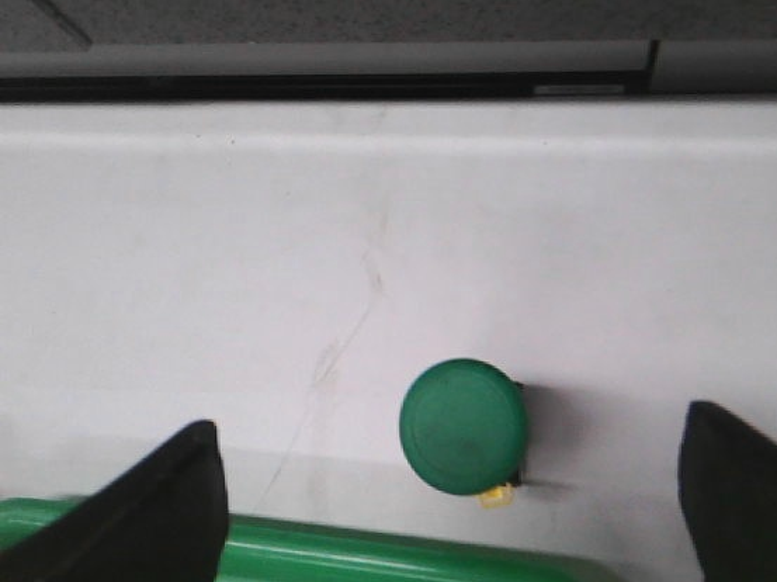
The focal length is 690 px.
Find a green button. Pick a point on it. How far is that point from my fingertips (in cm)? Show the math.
Where the fingertips would meet: at (462, 464), depth ≈ 11.7 cm
Green button: at (464, 421), depth ≈ 19.9 cm
Forward = object depth - fingertip depth = 19.9 - 11.7 = 8.2 cm
Right of the fingertips ≈ 0.3 cm
Down from the fingertips ≈ 1.0 cm
Total distance = sqrt(forward^2 + right^2 + down^2) = sqrt(8.2^2 + 0.3^2 + 1.0^2) = 8.3 cm
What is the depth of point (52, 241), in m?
0.327
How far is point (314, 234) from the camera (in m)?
0.308
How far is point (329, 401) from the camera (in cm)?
28.5
